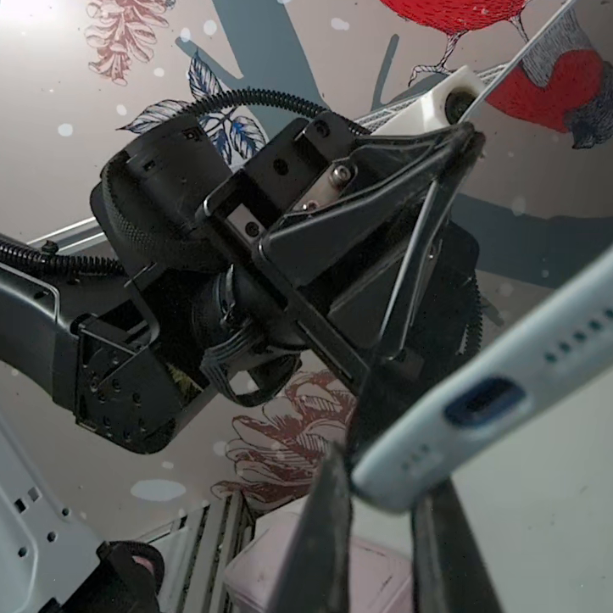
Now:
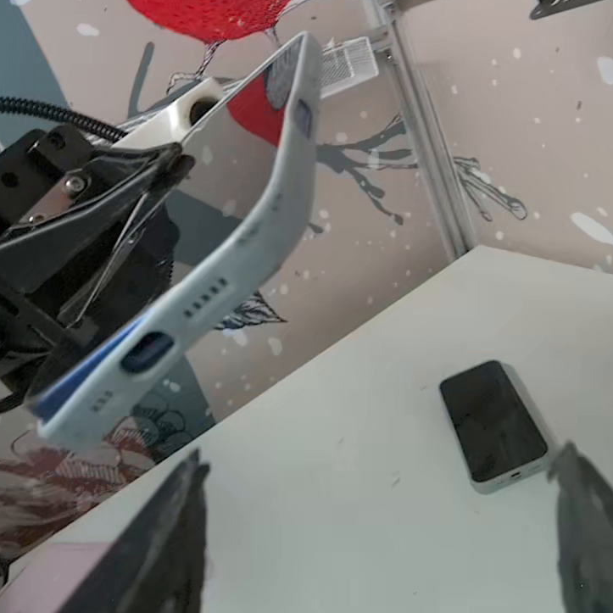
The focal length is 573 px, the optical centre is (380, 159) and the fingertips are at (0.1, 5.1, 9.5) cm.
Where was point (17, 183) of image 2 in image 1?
[287, 171]
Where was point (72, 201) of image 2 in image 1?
[342, 191]
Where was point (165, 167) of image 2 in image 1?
[460, 149]
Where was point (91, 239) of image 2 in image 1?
[367, 233]
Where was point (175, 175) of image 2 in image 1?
[467, 159]
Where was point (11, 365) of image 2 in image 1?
[264, 358]
